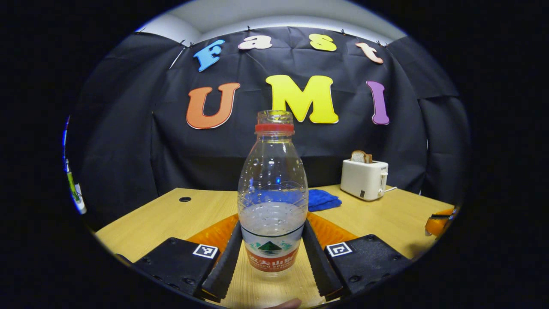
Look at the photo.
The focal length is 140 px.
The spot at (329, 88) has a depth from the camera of 0.57 m.
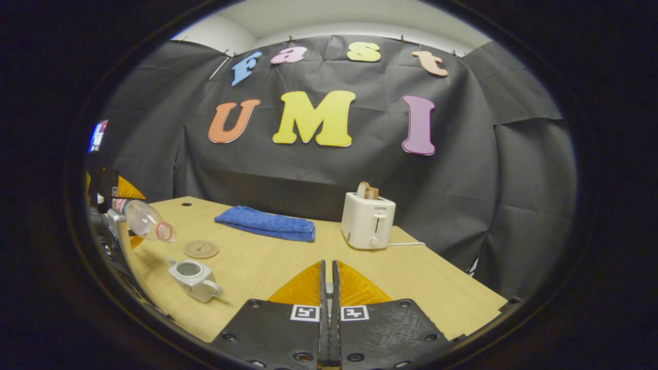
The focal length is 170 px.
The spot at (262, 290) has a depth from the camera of 0.22 m.
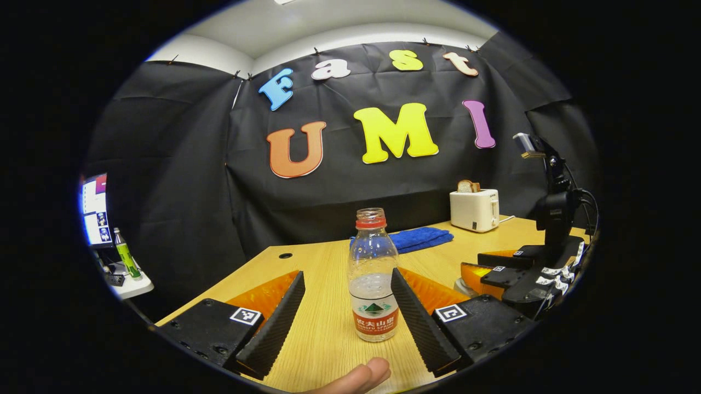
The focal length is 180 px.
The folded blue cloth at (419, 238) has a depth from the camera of 0.51 m.
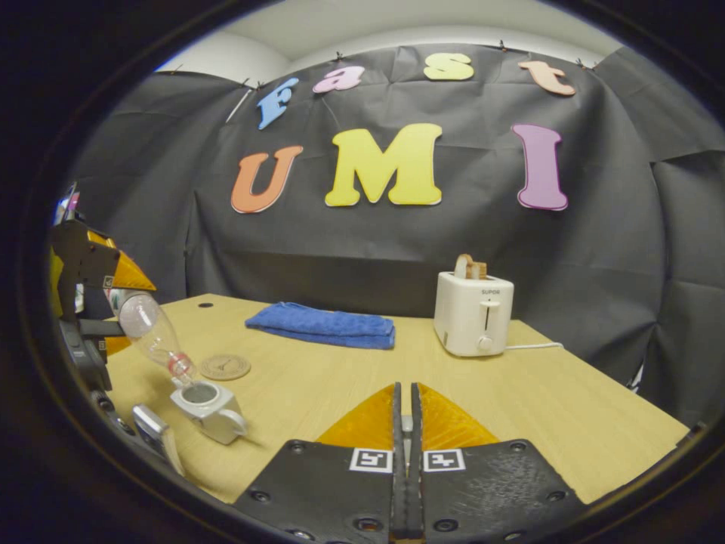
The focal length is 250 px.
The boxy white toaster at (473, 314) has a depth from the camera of 0.39 m.
